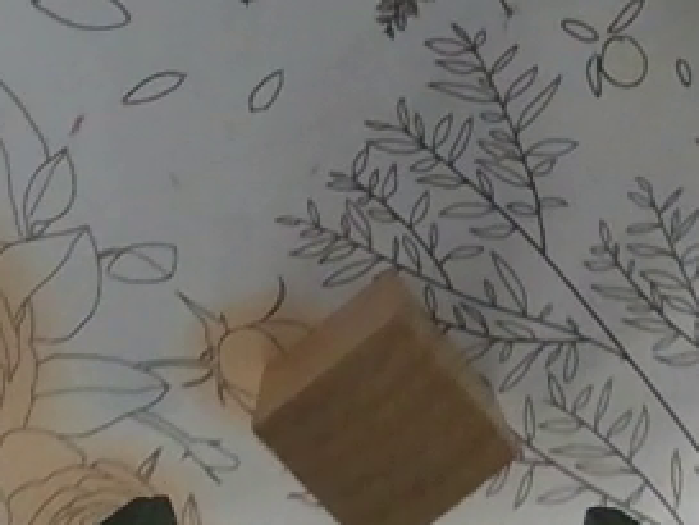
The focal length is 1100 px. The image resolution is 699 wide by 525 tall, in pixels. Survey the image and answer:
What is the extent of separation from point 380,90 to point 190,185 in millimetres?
29

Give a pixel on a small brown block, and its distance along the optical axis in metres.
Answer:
[380,413], 0.136 metres

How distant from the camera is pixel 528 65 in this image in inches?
6.04

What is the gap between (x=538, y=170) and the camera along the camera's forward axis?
0.512 ft

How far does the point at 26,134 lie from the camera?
0.155 metres

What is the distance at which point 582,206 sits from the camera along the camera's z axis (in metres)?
0.157

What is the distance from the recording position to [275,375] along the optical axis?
152mm

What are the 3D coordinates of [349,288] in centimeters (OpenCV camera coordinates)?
(0.0, 0.4, 16.0)

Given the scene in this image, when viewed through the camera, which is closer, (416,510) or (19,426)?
(416,510)

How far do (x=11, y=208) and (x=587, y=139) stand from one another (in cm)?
8.1

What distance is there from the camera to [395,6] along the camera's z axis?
15.2cm

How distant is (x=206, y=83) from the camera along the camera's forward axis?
15.4 centimetres

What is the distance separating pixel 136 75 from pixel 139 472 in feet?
0.190

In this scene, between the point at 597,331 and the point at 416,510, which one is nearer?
the point at 416,510

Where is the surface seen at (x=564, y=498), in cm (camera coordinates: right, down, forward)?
(3.3, 3.6, 16.6)

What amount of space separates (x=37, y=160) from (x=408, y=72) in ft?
0.172

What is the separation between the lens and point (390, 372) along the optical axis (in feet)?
0.444
